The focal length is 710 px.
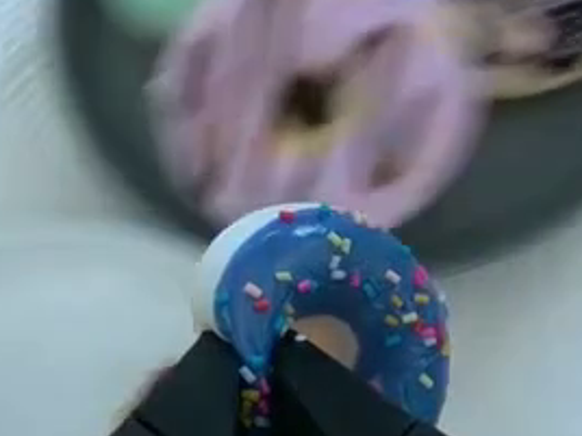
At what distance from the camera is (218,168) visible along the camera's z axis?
0.622ft

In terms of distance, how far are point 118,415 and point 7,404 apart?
3.7cm

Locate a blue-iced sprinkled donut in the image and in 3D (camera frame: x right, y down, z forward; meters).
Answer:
[337,319], at (0.007, 0.016, 0.111)

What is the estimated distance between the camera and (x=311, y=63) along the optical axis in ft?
0.598

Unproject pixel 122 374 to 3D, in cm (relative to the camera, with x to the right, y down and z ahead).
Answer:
(-5.1, 4.7, 20.6)

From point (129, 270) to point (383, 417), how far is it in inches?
5.32

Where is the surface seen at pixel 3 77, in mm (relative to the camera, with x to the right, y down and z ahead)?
(-103, -51, 240)

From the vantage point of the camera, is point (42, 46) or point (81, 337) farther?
point (42, 46)

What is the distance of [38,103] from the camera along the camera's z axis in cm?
23.6

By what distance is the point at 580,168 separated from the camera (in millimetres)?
207

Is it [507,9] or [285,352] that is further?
[507,9]

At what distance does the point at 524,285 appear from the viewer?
0.208 m

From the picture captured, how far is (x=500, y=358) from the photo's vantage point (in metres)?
0.204

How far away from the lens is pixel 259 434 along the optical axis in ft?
0.288

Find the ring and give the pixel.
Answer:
[263, 328]

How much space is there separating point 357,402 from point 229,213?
11.4cm

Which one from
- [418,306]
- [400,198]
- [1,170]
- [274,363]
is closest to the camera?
[274,363]

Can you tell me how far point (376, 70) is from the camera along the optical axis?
18.1 cm

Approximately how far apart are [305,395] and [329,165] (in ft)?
0.359
